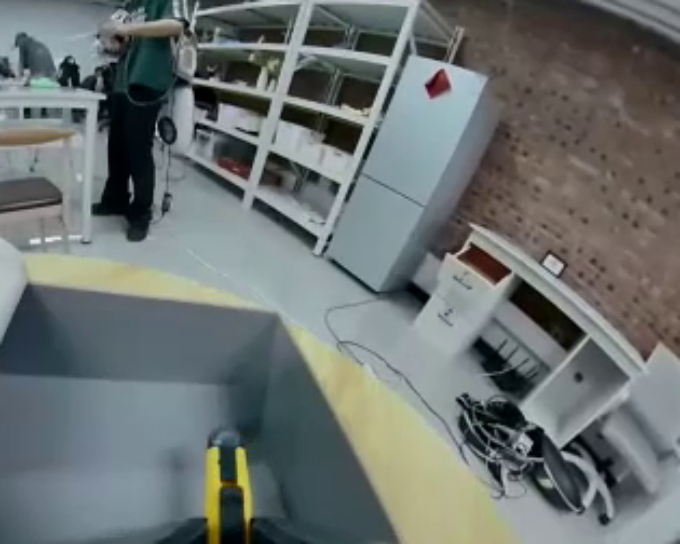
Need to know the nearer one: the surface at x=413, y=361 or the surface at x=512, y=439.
The surface at x=512, y=439
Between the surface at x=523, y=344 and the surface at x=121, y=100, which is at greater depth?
The surface at x=523, y=344
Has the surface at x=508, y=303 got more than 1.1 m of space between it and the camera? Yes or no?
Yes
